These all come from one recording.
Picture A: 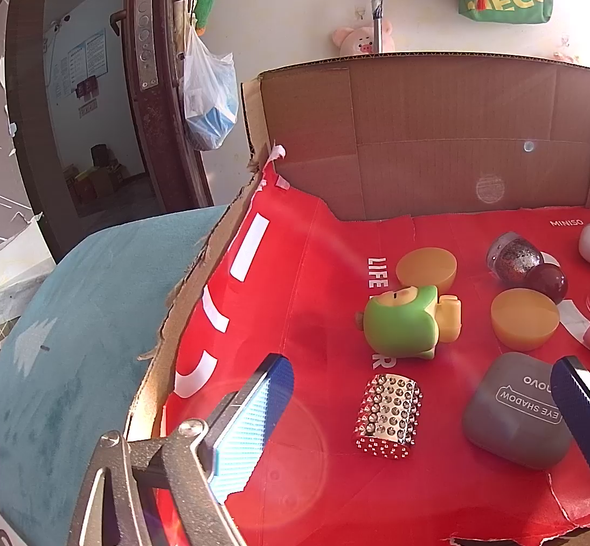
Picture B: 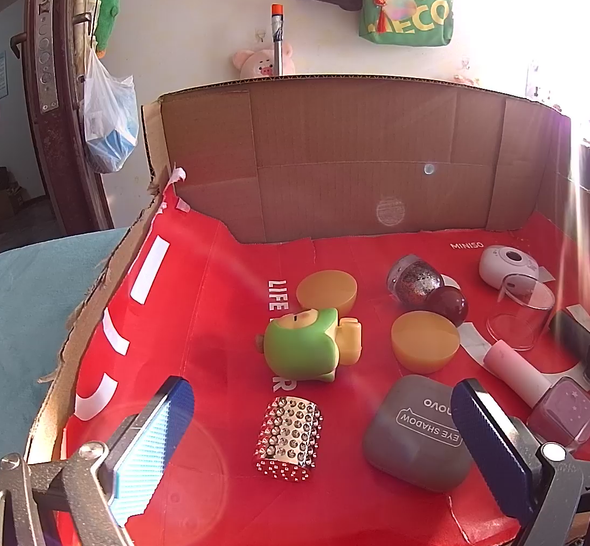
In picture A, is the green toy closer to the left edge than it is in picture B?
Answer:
no
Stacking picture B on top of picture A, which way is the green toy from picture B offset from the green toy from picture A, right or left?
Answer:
left
